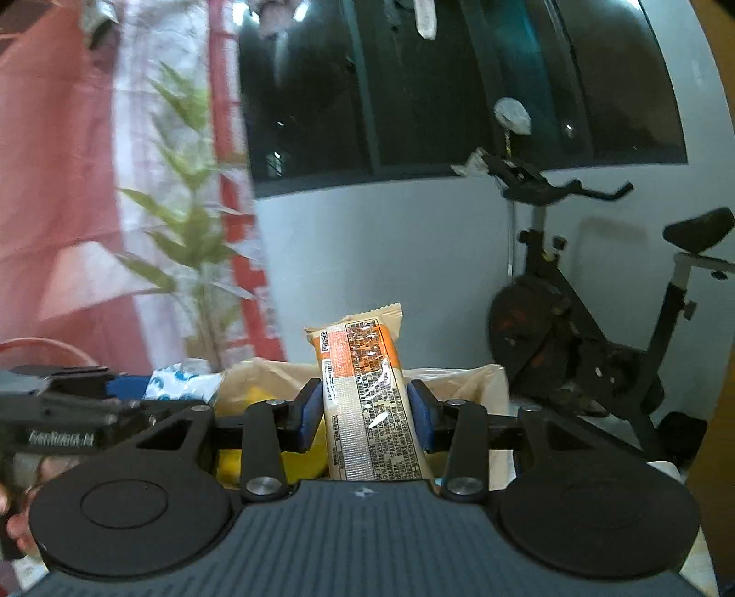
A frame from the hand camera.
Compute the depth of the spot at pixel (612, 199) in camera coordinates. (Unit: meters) 0.927m.
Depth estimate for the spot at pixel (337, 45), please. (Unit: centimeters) 119.6cm.
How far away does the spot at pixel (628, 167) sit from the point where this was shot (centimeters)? 85.9cm.
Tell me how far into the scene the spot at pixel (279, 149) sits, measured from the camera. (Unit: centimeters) 123.5cm.
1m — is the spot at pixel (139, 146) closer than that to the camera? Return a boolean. True
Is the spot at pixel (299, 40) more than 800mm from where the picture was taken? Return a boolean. True
